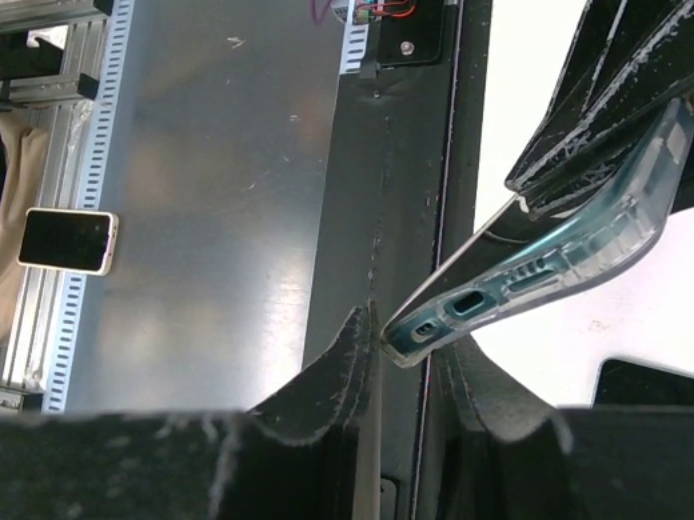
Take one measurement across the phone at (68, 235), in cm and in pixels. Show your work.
Physical span ~ 7.5 cm
Edges: (64, 269), (72, 210)
Span in pixels = sqrt((72 - 64)**2 + (269 - 210)**2) = 60 px
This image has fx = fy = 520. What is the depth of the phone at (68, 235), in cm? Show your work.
Distance from the camera = focal length * physical span / span in pixels = 520 * 7.5 / 60 = 65.0 cm
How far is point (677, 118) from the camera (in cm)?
13.9
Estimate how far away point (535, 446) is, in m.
0.040
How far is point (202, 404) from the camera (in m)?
0.554
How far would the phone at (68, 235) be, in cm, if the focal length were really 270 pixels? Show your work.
Distance from the camera = focal length * physical span / span in pixels = 270 * 7.5 / 60 = 33.8 cm
